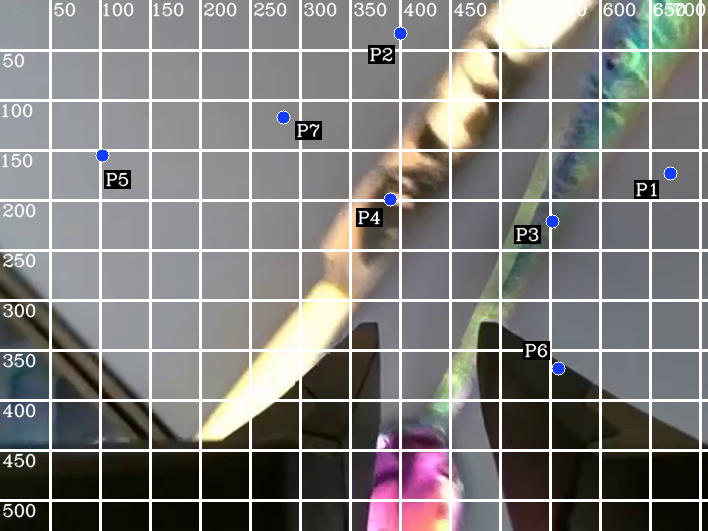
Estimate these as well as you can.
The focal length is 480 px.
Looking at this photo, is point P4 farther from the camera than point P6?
Yes.

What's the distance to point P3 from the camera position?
Roughly 0.123m.

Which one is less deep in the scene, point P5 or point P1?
Point P1.

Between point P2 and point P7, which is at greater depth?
Point P7.

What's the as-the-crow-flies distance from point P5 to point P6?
Roughly 0.163m.

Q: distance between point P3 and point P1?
Roughly 0.029m.

